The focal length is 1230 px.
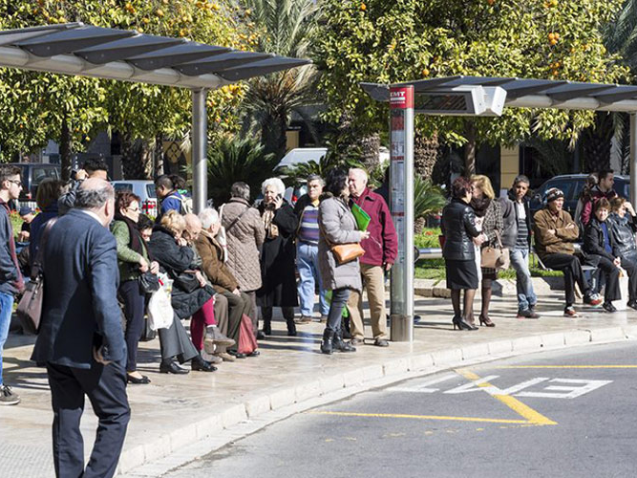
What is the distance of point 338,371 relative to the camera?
10695 millimetres

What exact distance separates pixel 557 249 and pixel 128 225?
22.6ft

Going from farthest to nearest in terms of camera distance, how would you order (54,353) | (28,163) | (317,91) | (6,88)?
(28,163), (317,91), (6,88), (54,353)

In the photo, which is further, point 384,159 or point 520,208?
point 384,159

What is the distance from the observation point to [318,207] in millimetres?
12701

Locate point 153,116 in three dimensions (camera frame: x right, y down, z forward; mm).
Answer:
(-2938, -2183, 22062)

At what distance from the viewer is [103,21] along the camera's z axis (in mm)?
20610

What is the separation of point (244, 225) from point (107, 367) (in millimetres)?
5990

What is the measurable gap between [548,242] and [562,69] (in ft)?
31.3

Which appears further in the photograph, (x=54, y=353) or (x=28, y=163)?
(x=28, y=163)

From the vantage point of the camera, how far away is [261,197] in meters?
24.7

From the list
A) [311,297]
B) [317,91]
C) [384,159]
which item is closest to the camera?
[311,297]

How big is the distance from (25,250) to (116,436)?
6.34 m

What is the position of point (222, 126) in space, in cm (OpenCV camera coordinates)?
(-193, -225, 2482)

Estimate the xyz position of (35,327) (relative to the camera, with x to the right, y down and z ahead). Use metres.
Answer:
(-1.60, 0.50, 7.04)

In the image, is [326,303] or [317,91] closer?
[326,303]

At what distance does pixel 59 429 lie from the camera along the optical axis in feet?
20.4

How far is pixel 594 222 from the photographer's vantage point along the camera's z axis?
1517cm

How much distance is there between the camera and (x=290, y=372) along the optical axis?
10707 millimetres

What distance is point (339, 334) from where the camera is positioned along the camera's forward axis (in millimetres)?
11804

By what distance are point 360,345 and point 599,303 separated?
4.39 metres

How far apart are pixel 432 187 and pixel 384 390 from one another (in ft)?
36.6

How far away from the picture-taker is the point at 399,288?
41.4ft
